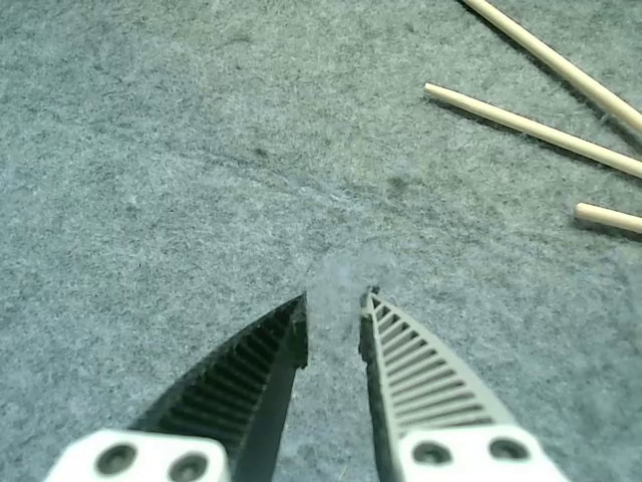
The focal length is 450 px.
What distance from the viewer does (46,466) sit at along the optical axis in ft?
0.55

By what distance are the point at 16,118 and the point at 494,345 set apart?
9.43 inches

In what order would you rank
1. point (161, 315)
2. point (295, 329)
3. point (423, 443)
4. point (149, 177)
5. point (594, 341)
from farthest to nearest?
point (149, 177) > point (161, 315) > point (594, 341) > point (295, 329) > point (423, 443)

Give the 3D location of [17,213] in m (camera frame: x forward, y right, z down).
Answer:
(0.204, -0.136, -0.012)

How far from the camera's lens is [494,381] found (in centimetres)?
16.2

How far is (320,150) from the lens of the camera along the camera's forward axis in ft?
0.65

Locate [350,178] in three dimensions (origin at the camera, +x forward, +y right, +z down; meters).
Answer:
(0.193, 0.013, -0.027)

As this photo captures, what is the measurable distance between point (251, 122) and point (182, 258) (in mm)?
69

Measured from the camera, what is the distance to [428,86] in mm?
198

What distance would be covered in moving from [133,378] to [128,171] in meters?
0.09

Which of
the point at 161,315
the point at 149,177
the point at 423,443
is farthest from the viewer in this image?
the point at 149,177

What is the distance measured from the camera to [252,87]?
213mm

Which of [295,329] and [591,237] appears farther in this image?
[591,237]

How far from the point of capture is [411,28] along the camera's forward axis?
0.21m

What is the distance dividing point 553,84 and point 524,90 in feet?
0.04

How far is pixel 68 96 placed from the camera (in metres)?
0.22

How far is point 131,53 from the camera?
0.23 meters

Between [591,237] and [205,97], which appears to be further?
[205,97]

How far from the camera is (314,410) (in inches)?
6.50

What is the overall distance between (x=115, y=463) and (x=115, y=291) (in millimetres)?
126

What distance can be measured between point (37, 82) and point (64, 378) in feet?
0.48

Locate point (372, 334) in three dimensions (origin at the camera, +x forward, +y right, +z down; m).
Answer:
(0.115, 0.013, 0.024)

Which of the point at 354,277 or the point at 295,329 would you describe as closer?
the point at 295,329
